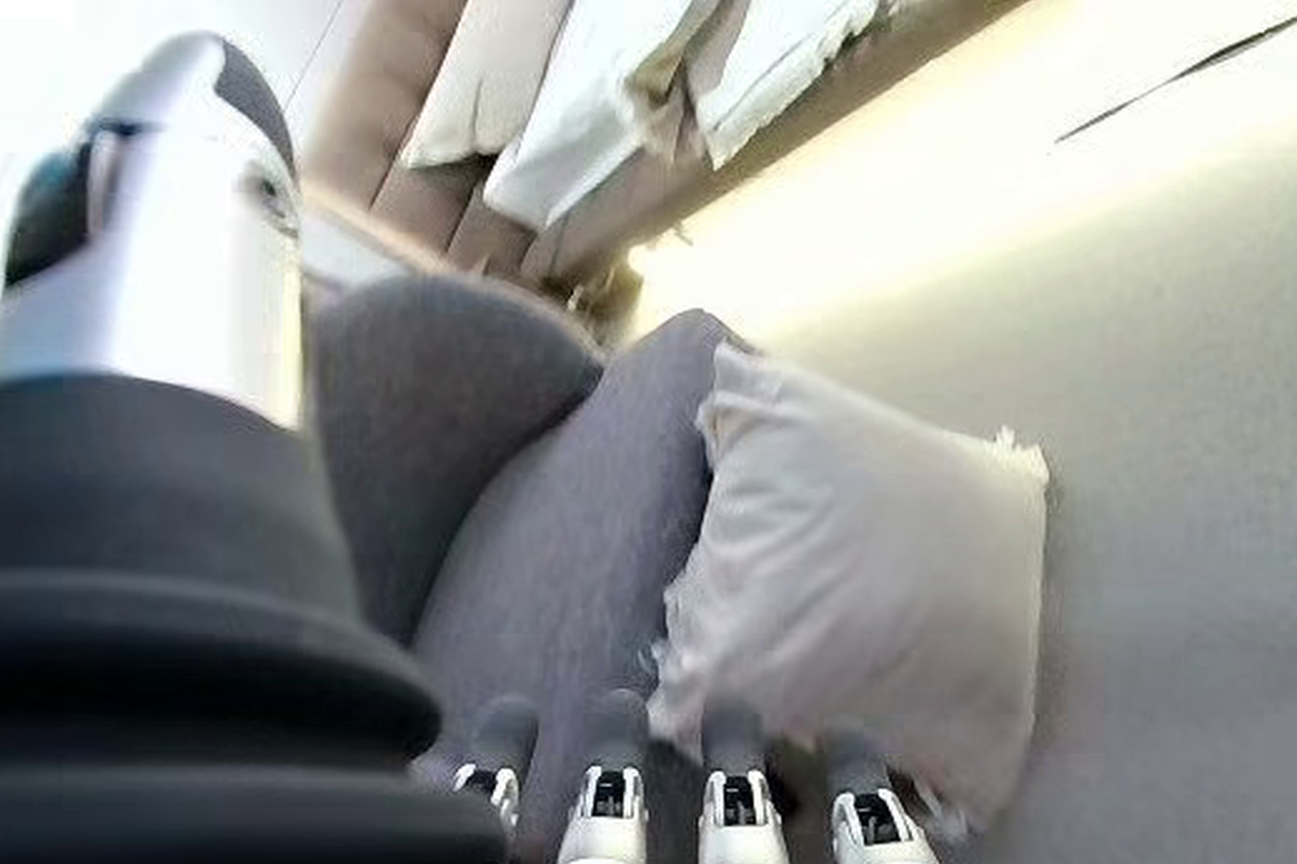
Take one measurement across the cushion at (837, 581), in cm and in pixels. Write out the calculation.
Physical size ≈ 33.3 cm
Edges: (697, 546), (1034, 631)
Apparent size = √((1034 - 697)² + (631 - 546)²) = 348 px
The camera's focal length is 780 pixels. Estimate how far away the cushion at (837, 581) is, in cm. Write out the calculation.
Depth = focal length · physical size / apparent size = 780 · 33.3 / 348 = 74.6 cm
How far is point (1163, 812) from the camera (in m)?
0.687
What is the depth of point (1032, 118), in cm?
112.9
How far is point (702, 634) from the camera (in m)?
0.719
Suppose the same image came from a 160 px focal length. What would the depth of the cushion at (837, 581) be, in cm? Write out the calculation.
Depth = focal length · physical size / apparent size = 160 · 33.3 / 348 = 15.3 cm
